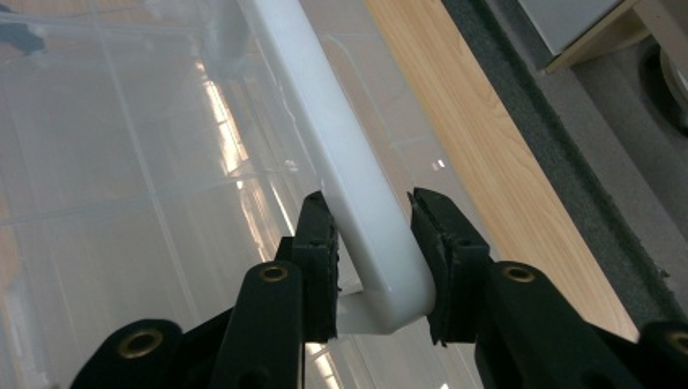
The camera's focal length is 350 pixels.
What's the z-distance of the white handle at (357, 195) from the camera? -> Approximately 9 centimeters.
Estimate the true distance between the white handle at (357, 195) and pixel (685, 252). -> Approximately 165 centimeters.
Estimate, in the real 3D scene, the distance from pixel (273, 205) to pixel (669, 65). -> Approximately 177 centimeters.
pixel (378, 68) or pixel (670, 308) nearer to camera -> Pixel (378, 68).
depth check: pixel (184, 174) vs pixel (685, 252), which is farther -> Pixel (685, 252).
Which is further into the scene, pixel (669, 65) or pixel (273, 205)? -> Pixel (669, 65).
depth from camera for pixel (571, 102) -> Approximately 132 centimeters.
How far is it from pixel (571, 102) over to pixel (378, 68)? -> Approximately 125 centimeters.
